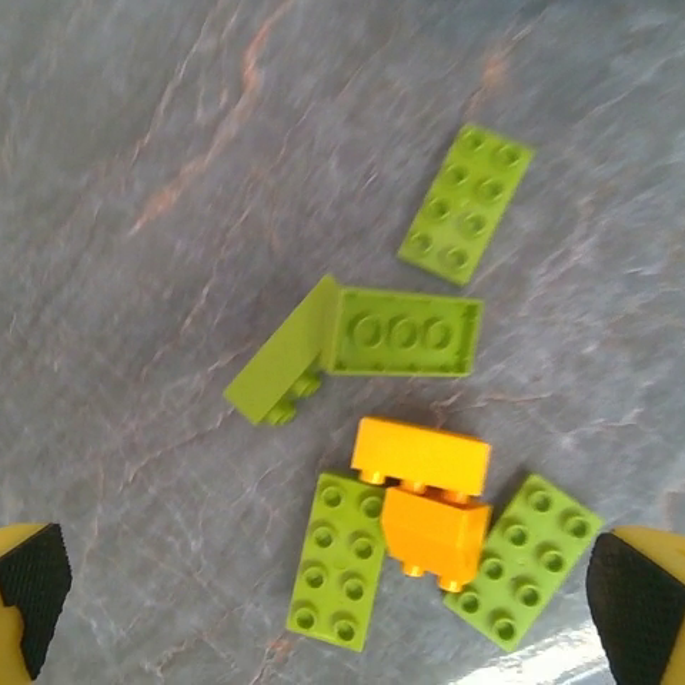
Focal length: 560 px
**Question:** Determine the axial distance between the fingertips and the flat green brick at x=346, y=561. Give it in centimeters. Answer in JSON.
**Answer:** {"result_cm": 9.2}

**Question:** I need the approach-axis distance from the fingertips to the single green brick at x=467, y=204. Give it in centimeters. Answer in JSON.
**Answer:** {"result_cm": 16.9}

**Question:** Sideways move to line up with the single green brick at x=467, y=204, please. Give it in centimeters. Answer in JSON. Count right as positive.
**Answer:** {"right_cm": 5.7}

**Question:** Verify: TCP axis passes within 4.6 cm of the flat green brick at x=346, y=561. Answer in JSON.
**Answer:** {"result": false}

